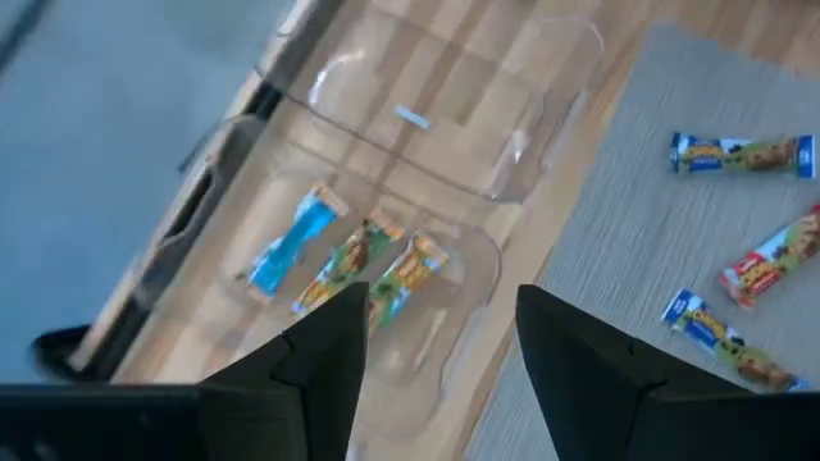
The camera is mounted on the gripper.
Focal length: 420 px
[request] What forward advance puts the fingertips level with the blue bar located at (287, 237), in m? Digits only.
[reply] 0.273
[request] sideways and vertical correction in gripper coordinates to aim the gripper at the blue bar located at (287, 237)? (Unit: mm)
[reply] left: 131, down: 83
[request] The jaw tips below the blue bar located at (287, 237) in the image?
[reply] yes
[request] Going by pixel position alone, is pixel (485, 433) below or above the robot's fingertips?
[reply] below
